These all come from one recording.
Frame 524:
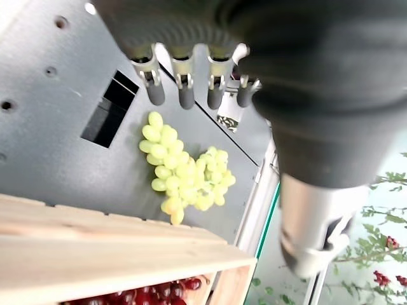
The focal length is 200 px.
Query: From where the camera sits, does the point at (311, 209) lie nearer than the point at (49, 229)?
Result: Yes.
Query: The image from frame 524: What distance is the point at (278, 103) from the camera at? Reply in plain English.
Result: Looking through the camera, the point at (278, 103) is about 5.9 cm away.
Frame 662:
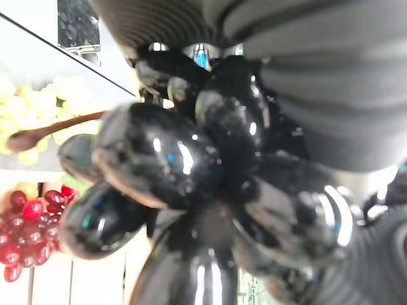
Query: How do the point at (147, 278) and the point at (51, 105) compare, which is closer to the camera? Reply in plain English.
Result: Measured from the camera, the closer of the point at (147, 278) and the point at (51, 105) is the point at (147, 278).
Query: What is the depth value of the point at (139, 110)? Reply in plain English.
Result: Along the camera's viewing axis, the point at (139, 110) is 6.1 cm out.
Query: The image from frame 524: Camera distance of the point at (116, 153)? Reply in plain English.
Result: In camera coordinates, the point at (116, 153) has a depth of 25.9 cm.
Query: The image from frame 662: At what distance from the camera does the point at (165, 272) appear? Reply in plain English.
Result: The image puts the point at (165, 272) at a depth of 6.5 cm.
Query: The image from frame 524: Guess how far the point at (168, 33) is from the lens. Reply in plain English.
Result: The distance from the camera to the point at (168, 33) is 7.5 cm.
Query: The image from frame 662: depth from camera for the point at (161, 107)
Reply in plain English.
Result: Measured from the camera, the point at (161, 107) is 6.5 cm away.
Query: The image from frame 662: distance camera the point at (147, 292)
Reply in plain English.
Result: Relative to the camera, the point at (147, 292) sits at a depth of 6.7 cm.
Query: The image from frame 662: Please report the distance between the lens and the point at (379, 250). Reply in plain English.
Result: Seen from the camera, the point at (379, 250) lies at a depth of 6.6 cm.
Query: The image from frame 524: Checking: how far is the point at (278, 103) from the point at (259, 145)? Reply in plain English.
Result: Measured in 3D, the distance from the point at (278, 103) to the point at (259, 145) is 55.9 cm.
